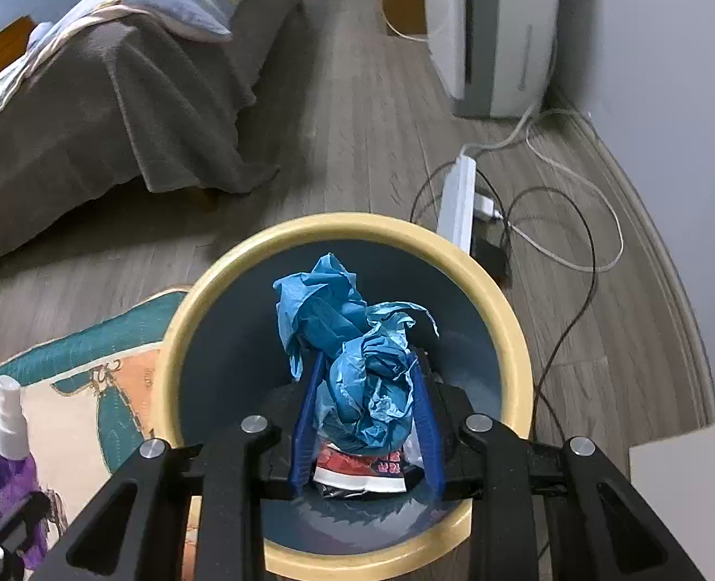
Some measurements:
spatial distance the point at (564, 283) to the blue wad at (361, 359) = 50.1 cm
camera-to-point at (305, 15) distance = 138.6 cm
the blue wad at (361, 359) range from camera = 11.2 cm
